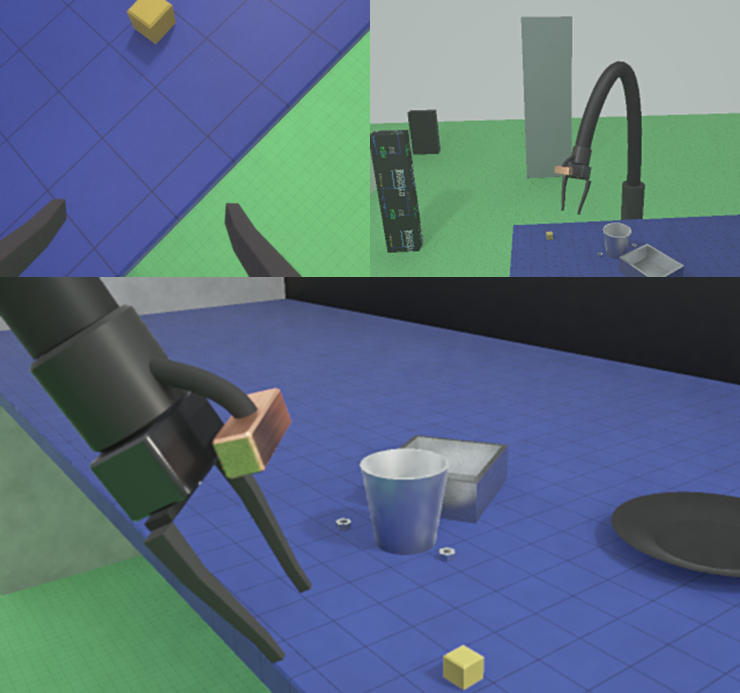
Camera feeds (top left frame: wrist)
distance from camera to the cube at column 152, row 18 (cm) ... 17.0
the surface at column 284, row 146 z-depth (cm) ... 88.0
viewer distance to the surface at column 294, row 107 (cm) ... 90.3
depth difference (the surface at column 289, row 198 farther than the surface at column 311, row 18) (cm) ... 66.5
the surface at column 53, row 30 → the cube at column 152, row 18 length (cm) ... 7.2
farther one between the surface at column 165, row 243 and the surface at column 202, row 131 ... surface at column 165, row 243
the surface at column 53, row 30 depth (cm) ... 19.7
